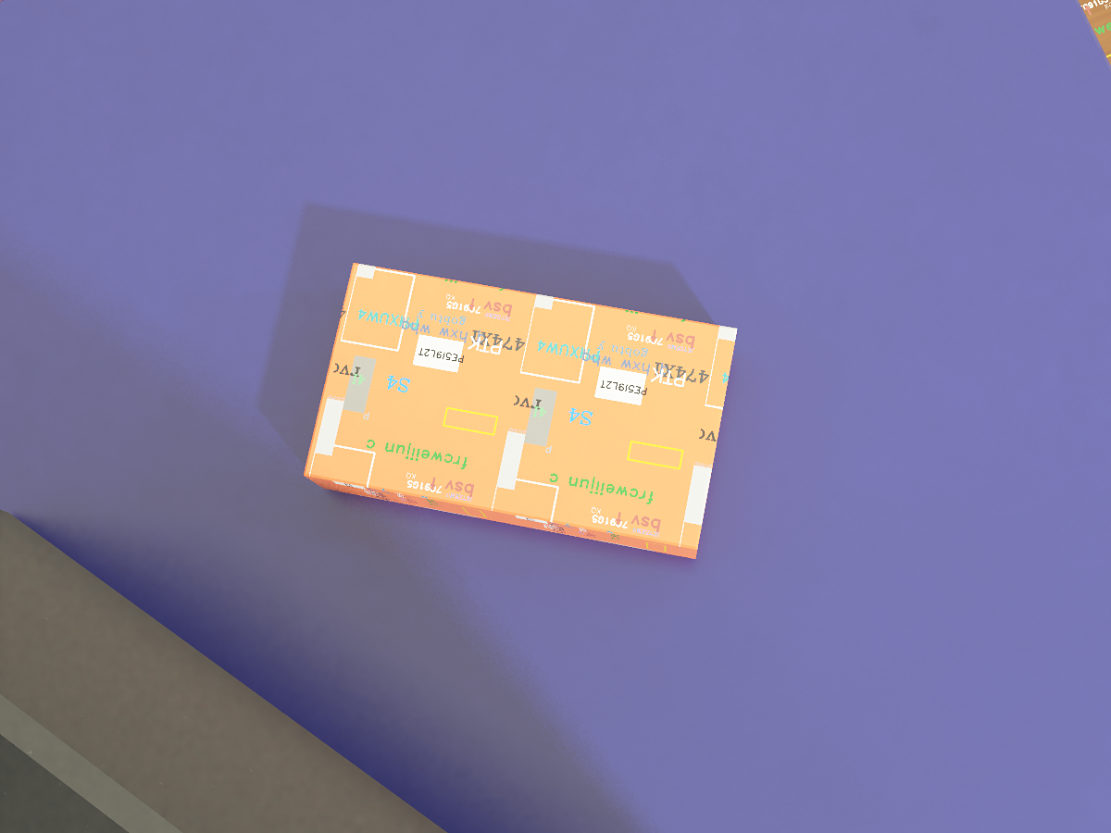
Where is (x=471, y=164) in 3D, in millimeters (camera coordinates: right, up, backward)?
(-33, 98, -569)

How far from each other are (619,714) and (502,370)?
0.427 feet

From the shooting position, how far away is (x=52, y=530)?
552 millimetres

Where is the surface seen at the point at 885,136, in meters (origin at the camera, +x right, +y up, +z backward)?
(0.126, 0.107, -0.558)

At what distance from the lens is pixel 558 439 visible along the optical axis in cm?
51.1

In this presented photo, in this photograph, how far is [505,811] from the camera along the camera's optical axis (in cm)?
51.8

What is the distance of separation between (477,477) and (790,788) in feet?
0.508

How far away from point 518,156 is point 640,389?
0.115 m

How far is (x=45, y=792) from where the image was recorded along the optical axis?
527 mm

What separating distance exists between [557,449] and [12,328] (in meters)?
0.225

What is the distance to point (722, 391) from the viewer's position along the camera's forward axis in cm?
51.0

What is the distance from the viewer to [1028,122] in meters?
0.555

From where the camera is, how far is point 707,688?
0.521 m

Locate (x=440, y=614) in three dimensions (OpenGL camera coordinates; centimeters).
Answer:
(-4.2, -7.2, -53.4)

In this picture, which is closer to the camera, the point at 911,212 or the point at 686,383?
the point at 686,383

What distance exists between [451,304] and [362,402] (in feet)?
0.156

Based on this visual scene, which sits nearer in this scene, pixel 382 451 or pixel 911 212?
pixel 382 451

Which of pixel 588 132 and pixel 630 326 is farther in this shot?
pixel 588 132

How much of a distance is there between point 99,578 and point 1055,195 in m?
0.386

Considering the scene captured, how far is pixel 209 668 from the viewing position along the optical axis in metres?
0.516

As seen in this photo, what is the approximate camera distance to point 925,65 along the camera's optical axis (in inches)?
22.15
